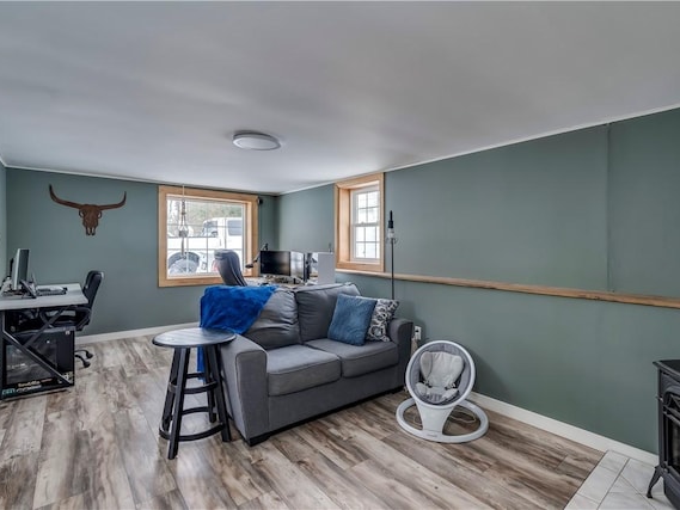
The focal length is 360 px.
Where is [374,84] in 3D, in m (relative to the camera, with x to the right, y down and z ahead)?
(0.19, -0.92, 1.94)

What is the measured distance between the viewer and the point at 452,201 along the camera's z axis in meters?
3.38

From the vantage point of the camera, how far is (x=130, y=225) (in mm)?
5065

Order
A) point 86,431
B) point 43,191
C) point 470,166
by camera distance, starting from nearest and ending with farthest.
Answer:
point 86,431, point 470,166, point 43,191

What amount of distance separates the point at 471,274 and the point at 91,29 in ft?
9.78

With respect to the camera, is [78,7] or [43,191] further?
[43,191]

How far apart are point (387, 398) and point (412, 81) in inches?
101

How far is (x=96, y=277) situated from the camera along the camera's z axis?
3.98m

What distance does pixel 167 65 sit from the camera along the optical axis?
1788 millimetres

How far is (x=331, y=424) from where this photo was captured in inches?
108

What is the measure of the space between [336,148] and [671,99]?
7.56 ft

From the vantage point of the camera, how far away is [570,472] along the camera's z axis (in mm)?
2109

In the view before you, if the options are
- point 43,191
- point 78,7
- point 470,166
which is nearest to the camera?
point 78,7

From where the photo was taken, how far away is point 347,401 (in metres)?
2.93

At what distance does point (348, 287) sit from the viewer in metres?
3.78

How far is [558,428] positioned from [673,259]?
1.38 metres

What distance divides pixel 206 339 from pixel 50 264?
3.40m

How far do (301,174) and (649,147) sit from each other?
132 inches

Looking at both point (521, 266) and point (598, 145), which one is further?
point (521, 266)

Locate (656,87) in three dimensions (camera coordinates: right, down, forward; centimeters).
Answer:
(171, -90, 186)

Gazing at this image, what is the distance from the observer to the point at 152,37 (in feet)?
5.09

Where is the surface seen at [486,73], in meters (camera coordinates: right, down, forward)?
(0.75, -0.92, 1.79)
